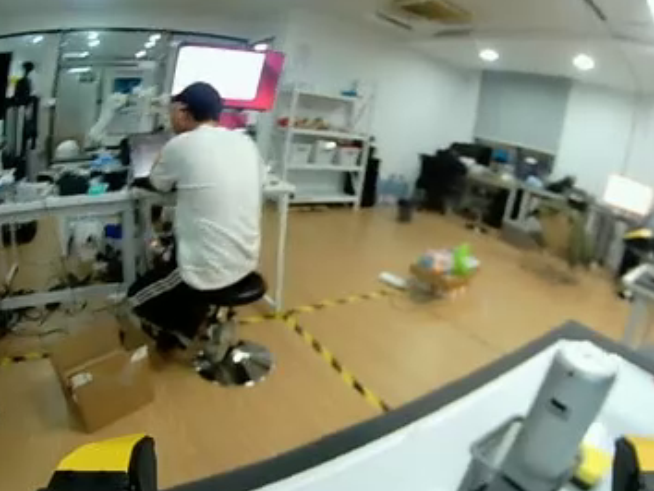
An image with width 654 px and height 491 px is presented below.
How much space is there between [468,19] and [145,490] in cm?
468.0

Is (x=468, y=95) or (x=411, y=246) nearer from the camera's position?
(x=411, y=246)

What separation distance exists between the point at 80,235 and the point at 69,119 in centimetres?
282.6

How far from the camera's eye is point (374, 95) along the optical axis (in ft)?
16.26

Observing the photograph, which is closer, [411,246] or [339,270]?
[339,270]

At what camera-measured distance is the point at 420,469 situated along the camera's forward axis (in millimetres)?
342

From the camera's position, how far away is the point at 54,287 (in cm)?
211.5

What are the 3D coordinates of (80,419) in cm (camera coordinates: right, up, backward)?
(-99.7, -63.9, -119.9)

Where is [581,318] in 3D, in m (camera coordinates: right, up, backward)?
(1.984, -0.559, -2.577)

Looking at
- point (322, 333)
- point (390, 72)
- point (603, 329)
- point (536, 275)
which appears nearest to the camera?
point (322, 333)

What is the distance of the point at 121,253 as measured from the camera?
266.8 cm

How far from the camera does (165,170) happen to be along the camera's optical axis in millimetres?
1402

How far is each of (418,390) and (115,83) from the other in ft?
17.52

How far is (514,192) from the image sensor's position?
490.3 centimetres

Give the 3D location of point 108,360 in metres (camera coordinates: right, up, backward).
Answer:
(-0.822, -0.398, -1.237)

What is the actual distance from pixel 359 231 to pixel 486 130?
3.10 meters

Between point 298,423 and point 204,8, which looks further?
point 204,8

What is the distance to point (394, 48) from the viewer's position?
494.0 centimetres

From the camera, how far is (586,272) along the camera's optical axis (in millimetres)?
3795

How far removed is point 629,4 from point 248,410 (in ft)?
12.21

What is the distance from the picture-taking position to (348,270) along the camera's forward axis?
306.8 cm

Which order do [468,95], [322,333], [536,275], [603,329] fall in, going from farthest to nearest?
1. [468,95]
2. [536,275]
3. [603,329]
4. [322,333]

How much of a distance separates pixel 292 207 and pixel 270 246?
4.914 ft
